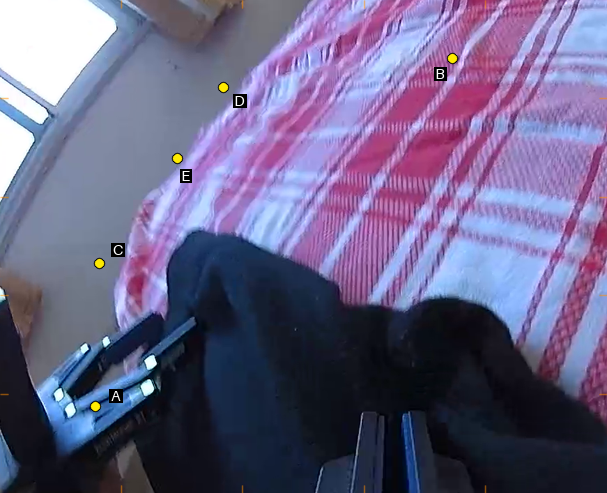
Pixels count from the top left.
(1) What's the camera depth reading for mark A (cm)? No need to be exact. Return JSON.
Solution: {"estimate_cm": 21}
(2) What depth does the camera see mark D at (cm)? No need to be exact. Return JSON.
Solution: {"estimate_cm": 151}
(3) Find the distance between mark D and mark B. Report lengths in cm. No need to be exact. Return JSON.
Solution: {"estimate_cm": 141}
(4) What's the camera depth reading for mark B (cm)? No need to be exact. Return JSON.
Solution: {"estimate_cm": 24}
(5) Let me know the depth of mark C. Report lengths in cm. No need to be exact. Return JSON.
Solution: {"estimate_cm": 140}
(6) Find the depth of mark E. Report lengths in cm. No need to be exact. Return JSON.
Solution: {"estimate_cm": 149}
